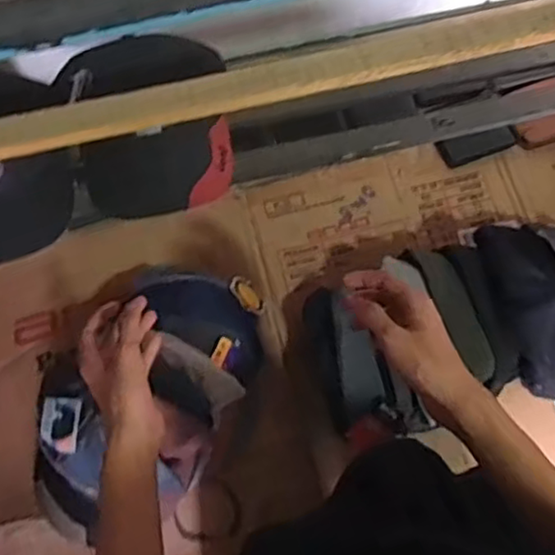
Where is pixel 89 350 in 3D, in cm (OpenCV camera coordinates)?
(-17.9, 6.5, 63.4)

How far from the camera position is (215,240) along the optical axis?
0.964 m

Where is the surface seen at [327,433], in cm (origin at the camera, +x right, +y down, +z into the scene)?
(6.4, 19.6, 90.1)

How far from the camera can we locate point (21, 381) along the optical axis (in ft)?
3.083

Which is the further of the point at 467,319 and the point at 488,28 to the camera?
the point at 467,319

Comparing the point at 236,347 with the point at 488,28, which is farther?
the point at 236,347

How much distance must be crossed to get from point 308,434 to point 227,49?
0.616 metres

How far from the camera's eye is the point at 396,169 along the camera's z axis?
1.006m

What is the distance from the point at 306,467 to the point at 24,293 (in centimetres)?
45.7

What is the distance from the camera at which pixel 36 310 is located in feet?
3.108

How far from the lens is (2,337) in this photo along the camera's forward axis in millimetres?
932

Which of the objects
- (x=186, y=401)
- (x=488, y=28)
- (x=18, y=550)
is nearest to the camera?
(x=488, y=28)

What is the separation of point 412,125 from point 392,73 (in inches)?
7.75

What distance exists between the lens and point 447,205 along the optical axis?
0.990 meters

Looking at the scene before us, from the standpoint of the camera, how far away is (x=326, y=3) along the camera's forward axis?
40.44 inches

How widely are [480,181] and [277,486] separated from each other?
1.721 feet

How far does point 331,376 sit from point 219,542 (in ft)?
0.824

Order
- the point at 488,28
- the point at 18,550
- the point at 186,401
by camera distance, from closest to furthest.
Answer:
the point at 488,28 < the point at 186,401 < the point at 18,550

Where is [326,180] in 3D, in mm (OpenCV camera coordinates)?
(74, -154, 998)

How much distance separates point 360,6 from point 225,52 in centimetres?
23.7

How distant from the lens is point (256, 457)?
90.4 centimetres

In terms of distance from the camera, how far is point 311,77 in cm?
55.6
